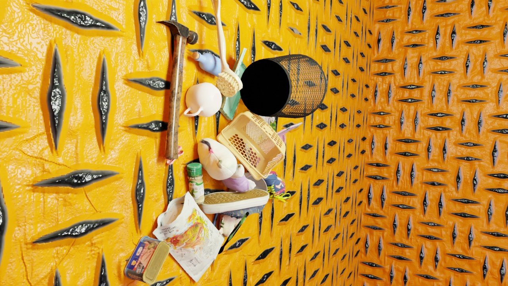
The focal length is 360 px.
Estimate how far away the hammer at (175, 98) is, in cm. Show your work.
Edge pixels: (169, 20), (177, 158)
True span across the line of sight ≈ 33.3 cm
Apparent span = √((177 - 169)² + (158 - 20)²) = 138 px
Depth = focal length × true span / apparent span = 360 × 33.3 / 138 = 86.9 cm
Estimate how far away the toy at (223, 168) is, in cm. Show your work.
Edge pixels: (200, 139), (246, 191)
True span across the line of sight ≈ 19.6 cm
Apparent span = √((246 - 200)² + (191 - 139)²) = 69 px
Depth = focal length × true span / apparent span = 360 × 19.6 / 69 = 102.3 cm
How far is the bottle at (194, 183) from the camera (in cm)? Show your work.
Edge pixels: (194, 162), (197, 203)
True span across the line of sight ≈ 11.2 cm
Apparent span = √((197 - 194)² + (203 - 162)²) = 41 px
Depth = focal length × true span / apparent span = 360 × 11.2 / 41 = 98.3 cm
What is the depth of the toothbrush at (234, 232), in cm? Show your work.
Edge pixels: (248, 212), (218, 253)
True span across the line of sight ≈ 15.2 cm
Apparent span = √((248 - 218)² + (253 - 212)²) = 51 px
Depth = focal length × true span / apparent span = 360 × 15.2 / 51 = 107.3 cm
